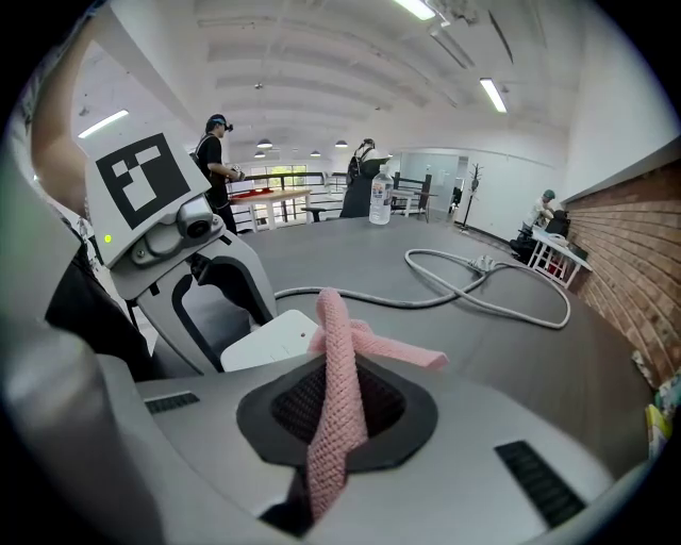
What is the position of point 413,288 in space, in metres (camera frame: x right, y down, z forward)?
(0.110, 0.029, 0.238)

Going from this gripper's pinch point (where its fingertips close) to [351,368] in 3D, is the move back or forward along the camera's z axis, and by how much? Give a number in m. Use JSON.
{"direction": "back", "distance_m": 0.027}

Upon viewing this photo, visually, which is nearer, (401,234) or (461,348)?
(461,348)

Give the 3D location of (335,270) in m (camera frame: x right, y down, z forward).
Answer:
(-0.013, 0.001, 0.279)

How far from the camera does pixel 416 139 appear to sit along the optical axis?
413.4 cm

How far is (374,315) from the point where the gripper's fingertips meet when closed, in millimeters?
97

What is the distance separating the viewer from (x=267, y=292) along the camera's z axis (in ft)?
0.515

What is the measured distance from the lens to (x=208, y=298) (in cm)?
20.0

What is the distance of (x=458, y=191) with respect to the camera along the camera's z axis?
13.364 feet

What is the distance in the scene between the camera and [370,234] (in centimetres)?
45.7

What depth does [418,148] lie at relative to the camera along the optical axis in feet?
13.936

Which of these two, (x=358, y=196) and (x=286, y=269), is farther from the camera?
(x=358, y=196)

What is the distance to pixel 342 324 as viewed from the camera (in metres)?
0.100

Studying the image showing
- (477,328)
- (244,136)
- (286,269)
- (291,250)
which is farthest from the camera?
(244,136)

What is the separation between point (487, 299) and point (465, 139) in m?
5.704

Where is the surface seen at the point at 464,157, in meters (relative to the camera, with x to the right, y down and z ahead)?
(3.541, -3.304, 3.437)

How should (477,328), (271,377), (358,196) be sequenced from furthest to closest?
1. (358,196)
2. (477,328)
3. (271,377)

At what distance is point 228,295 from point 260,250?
0.663 feet

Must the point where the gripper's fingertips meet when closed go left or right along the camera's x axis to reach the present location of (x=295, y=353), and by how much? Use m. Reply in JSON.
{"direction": "left", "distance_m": 0.030}

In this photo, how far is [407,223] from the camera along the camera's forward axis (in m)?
0.599

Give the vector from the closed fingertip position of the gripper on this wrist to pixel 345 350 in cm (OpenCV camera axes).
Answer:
(0.8, -0.7, -2.0)

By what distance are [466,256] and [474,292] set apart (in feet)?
0.567

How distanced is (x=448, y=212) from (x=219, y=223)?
5.865 metres

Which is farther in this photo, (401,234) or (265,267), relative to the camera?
(401,234)

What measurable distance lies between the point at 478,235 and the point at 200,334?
16.751 ft

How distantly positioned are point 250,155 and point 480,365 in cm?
644.7

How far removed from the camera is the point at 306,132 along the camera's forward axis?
13.661 feet
